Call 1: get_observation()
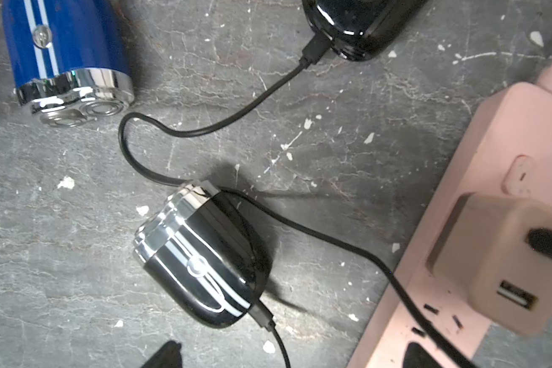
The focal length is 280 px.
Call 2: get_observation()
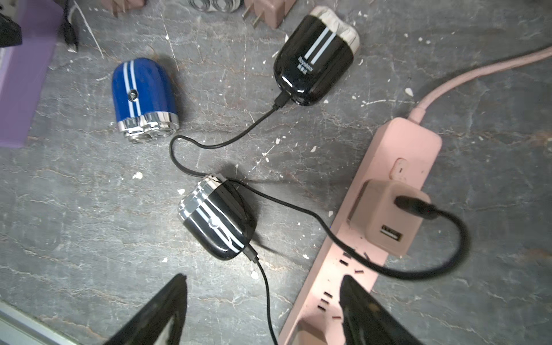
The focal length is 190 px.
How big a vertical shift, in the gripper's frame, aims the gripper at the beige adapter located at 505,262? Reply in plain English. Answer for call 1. To bring the jaws onto the beige adapter located at 505,262 vertically in the wrist view, the gripper should travel 2.7 centimeters up.
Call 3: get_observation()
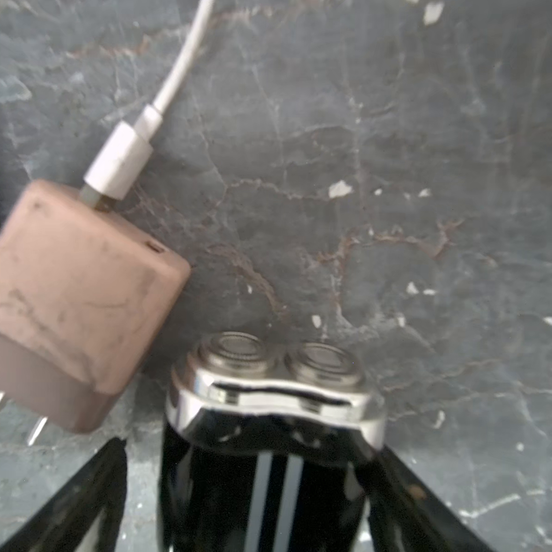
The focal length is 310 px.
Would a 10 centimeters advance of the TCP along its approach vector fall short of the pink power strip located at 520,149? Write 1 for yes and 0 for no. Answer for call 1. 0
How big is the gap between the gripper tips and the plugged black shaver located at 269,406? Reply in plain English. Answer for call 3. The plugged black shaver located at 269,406 is located 3.4 centimeters from the end effector's fingertips.
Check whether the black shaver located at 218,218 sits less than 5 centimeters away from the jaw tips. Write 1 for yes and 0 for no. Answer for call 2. 0
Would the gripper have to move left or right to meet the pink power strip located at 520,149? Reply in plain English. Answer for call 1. In the photo, the pink power strip located at 520,149 is found to the right of the gripper.
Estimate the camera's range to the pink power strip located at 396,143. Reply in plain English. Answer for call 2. The distance from the camera to the pink power strip located at 396,143 is 16.2 centimeters.
